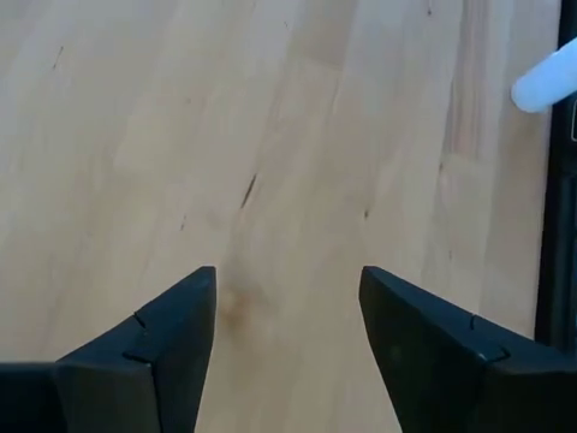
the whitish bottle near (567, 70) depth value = 28.3 centimeters.
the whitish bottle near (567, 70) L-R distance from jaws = 22.3 centimeters to the right.
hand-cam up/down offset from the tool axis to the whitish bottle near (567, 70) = 6.2 centimeters up.
